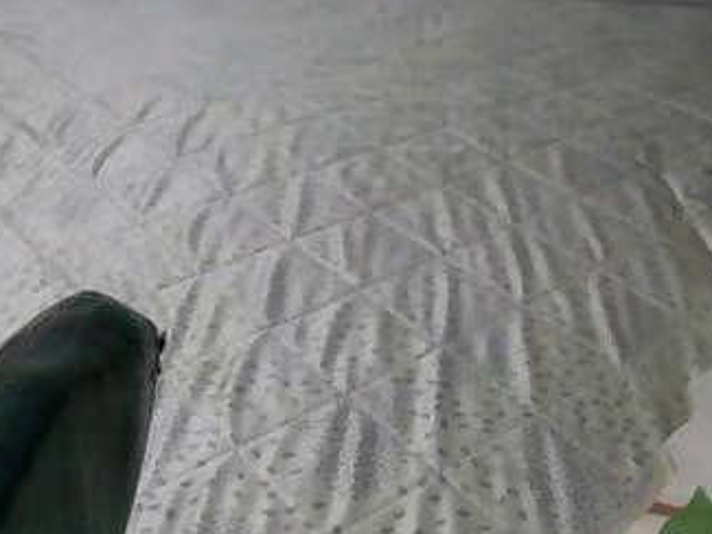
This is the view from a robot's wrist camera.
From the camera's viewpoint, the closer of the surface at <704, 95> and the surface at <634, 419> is the surface at <634, 419>.
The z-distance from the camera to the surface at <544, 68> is one hundred fourteen centimetres.
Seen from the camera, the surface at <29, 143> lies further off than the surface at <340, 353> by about twenty-five centimetres.
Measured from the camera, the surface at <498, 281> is seventy-seven centimetres away.
